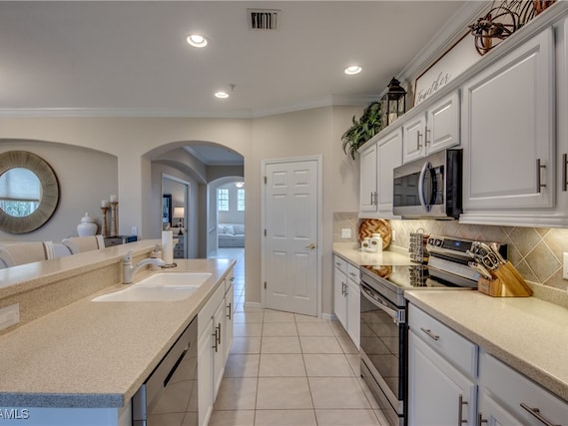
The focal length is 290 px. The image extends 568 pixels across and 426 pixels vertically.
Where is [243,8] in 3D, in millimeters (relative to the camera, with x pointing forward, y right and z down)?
(2068, -295, -1465)

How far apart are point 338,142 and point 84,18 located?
8.89 feet

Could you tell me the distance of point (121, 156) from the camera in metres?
4.08

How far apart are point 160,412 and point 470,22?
2.90m

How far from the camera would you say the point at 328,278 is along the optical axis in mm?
3658

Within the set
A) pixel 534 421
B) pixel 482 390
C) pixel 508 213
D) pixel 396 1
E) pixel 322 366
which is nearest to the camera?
pixel 534 421

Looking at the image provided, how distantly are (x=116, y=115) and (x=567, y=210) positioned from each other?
186 inches

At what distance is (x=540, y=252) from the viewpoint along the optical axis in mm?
1523

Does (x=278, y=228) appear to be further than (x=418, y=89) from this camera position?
Yes

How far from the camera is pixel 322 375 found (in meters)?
2.43

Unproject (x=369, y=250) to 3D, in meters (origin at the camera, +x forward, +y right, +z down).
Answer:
(3.25, 0.96, 0.42)

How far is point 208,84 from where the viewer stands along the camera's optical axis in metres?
3.25

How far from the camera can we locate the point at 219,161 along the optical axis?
7695 millimetres

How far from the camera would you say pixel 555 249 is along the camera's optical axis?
145 centimetres

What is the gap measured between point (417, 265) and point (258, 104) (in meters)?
2.75

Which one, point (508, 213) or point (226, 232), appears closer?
point (508, 213)

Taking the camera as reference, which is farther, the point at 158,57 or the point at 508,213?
the point at 158,57

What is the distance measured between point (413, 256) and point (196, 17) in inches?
104

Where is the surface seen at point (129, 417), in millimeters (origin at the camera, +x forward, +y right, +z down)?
(811, -438, 579)

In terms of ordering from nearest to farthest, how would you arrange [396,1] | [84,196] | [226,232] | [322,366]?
[396,1] → [322,366] → [84,196] → [226,232]

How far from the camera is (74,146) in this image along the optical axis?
425cm

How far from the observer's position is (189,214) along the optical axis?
7250mm

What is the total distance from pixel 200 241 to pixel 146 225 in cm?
374
